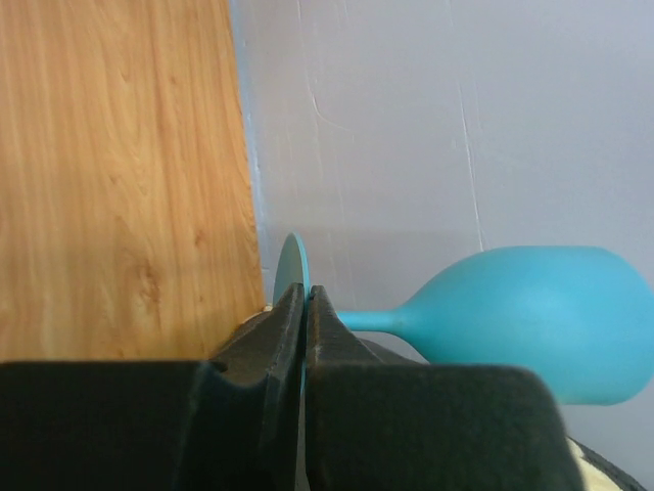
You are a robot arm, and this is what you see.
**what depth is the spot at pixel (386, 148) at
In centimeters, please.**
Depth: 39.3 cm.

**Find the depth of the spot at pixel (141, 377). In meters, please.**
The camera is 0.033 m from the spot at pixel (141, 377).

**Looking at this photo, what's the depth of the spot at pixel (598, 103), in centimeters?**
Close to 31.3 cm.

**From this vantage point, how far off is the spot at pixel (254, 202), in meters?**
I'd estimate 0.460 m.

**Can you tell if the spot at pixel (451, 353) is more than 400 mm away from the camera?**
no

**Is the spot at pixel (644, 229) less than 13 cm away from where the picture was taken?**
no

